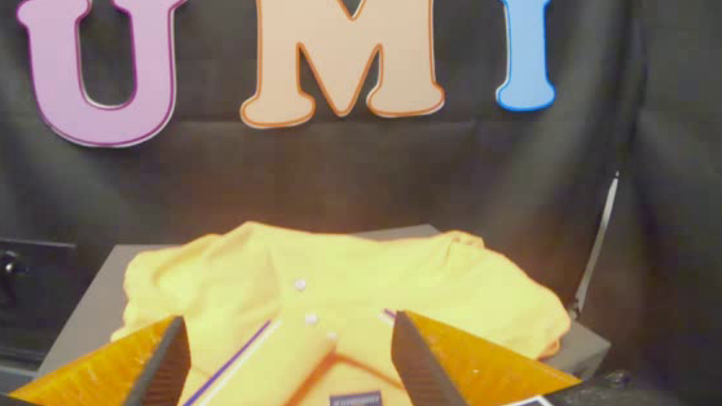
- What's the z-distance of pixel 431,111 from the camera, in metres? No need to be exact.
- 0.70m
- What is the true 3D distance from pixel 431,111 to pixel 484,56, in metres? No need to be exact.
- 0.16m
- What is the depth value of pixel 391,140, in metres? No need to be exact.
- 0.71m
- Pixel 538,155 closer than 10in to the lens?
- no
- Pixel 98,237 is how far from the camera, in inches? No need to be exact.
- 26in
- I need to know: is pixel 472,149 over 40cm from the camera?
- yes
